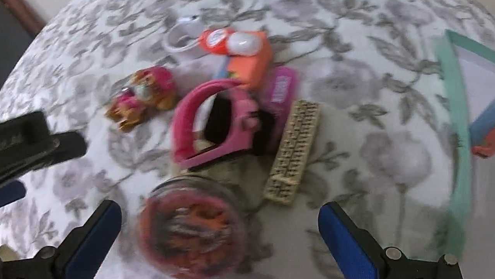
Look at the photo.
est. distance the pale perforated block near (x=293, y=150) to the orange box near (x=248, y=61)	87 millimetres.
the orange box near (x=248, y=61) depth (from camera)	199 millimetres.
